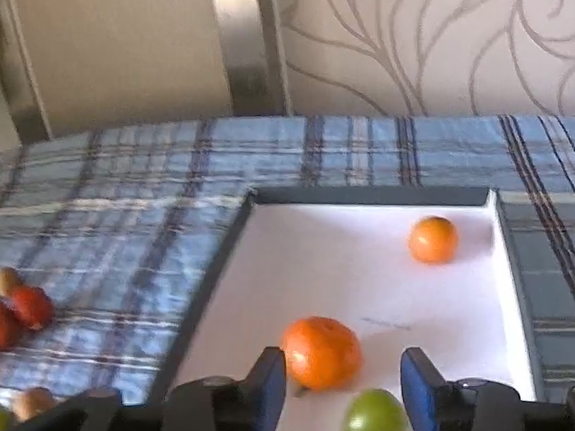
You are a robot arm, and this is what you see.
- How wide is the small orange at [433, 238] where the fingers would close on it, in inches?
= 1.2
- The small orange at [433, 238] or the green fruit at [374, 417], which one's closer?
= green fruit
